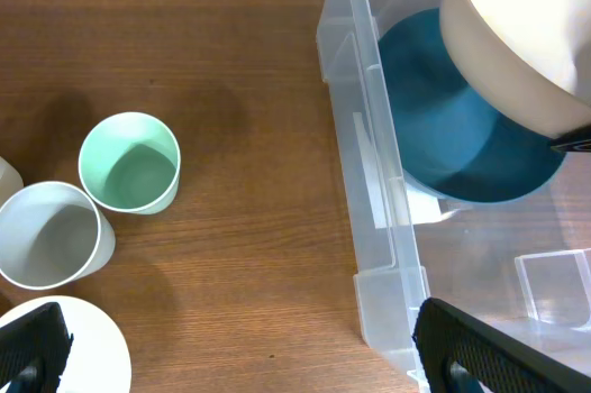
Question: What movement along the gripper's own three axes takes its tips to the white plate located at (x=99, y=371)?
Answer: left 12.3 centimeters, down 19.6 centimeters, forward 13.6 centimeters

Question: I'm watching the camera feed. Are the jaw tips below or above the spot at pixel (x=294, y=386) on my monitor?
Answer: above

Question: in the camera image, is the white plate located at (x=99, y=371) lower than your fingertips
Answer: yes

